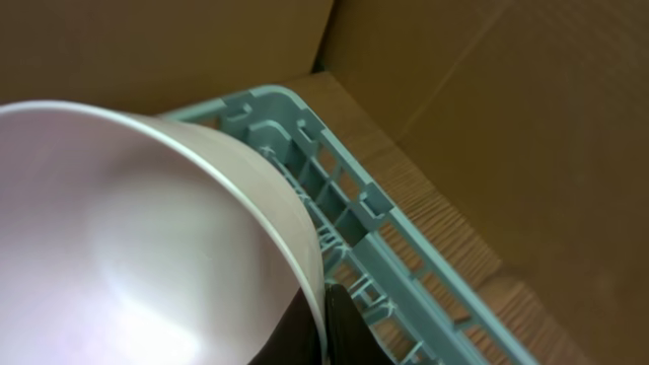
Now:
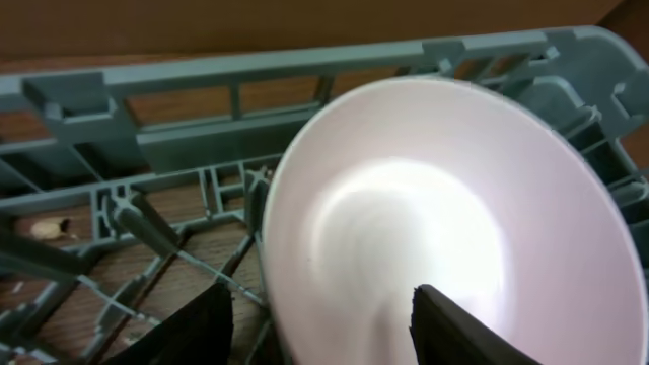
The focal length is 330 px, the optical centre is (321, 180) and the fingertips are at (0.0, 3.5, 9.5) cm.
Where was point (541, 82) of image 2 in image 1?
[258, 127]
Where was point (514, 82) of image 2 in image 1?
[236, 132]
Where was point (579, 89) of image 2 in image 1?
[285, 127]
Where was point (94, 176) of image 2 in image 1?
out of view
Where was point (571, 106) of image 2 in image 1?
[286, 139]
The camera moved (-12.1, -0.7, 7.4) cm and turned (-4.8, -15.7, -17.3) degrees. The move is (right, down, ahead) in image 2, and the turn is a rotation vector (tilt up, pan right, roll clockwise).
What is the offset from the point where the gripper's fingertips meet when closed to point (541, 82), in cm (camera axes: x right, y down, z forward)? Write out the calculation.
In image 1: (258, 127)
Lens distortion: small
Without the rotation = (258, 127) rotated by (4.8, 15.7, 17.3) degrees = (371, 96)
Shift in x = 371 - 541 = -170 px
Pixels from centre = 371 - 321 = 50 px
Depth = (focal length × move right - pixels from centre × move ahead) / shift = (330 × (-12.1) - 50 × 7.4) / (-170) = (-3993 - 370) / (-170) = -4363 / (-170) = 25.7 cm
Right of the camera ≈ 17.3 cm
Down from the camera ≈ -7.7 cm
Offset = (right, down, depth) - fingertips = (17.3, -7.7, 25.7) - (0.0, 3.5, 9.5) = (17.3, -11.2, 16.2) cm
Is that point where the fingertips would close? no
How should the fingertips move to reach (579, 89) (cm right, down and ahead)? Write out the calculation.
In image 1: (285, 127)
Lens distortion: small
Without the rotation = (285, 127) rotated by (4.8, 15.7, 17.3) degrees = (397, 103)
Shift in x = 397 - 579 = -182 px
Pixels from centre = 397 - 321 = 76 px
Depth = (focal length × move right - pixels from centre × move ahead) / shift = (330 × (-12.1) - 76 × 7.4) / (-182) = (-3993 - 562.4) / (-182) = -4555.4 / (-182) = 25.0 cm
Right of the camera ≈ 19.8 cm
Down from the camera ≈ -7.0 cm
Offset = (right, down, depth) - fingertips = (19.8, -7.0, 25.0) - (0.0, 3.5, 9.5) = (19.8, -10.5, 15.5) cm
Is that point where the fingertips would close? no
